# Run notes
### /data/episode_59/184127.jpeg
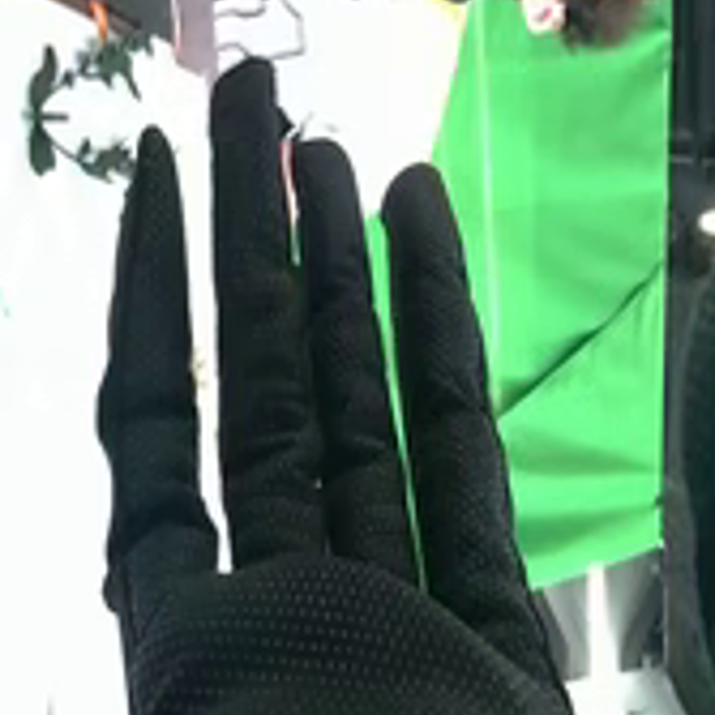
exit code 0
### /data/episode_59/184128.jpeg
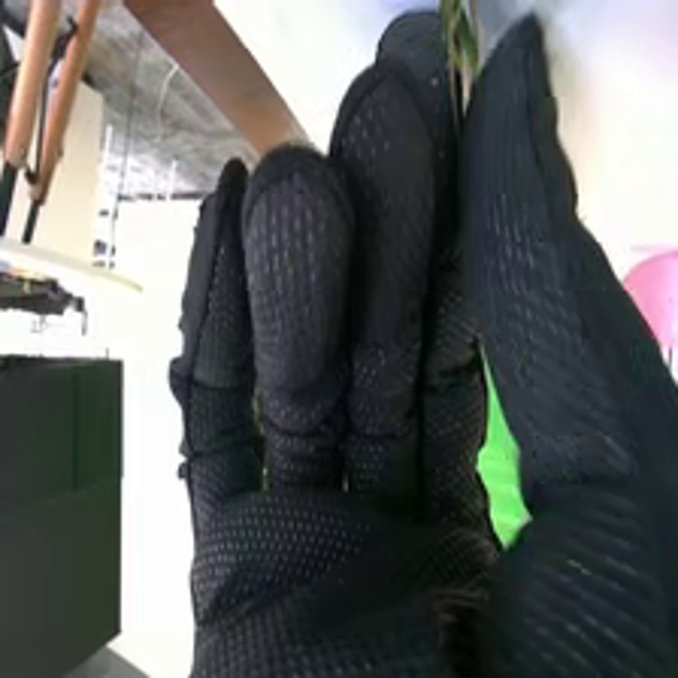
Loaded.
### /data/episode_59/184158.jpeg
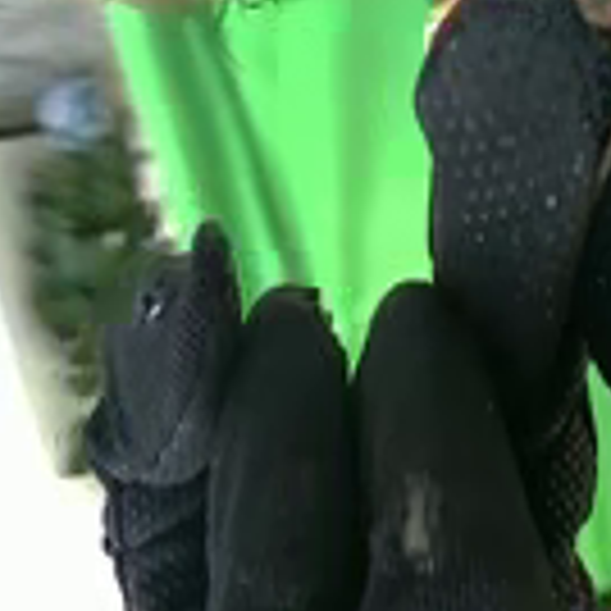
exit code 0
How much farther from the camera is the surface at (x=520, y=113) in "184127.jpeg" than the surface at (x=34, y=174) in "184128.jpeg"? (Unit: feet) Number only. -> 2.3
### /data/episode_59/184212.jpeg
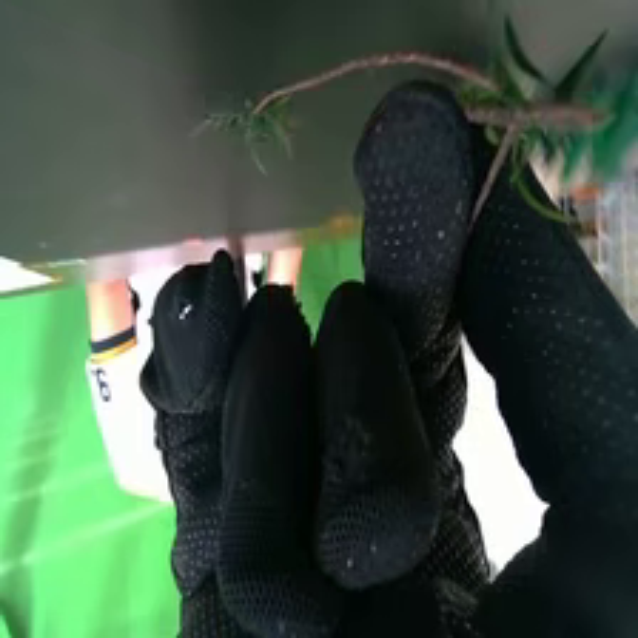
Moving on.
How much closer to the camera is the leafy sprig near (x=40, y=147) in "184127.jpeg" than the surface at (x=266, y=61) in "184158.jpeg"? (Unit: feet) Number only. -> 4.0
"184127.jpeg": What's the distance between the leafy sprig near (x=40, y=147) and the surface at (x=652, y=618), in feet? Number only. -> 13.2
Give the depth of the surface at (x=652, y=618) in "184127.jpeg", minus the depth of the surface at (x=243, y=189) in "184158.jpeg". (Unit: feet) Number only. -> 6.6
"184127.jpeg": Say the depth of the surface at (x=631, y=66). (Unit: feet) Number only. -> 4.6
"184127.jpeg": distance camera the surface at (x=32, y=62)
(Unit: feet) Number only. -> 0.6
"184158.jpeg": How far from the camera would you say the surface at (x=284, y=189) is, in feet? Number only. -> 4.7
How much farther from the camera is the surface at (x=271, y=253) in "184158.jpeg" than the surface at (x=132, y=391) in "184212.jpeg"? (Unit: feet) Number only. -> 2.4
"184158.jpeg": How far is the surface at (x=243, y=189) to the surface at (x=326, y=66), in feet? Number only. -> 0.9
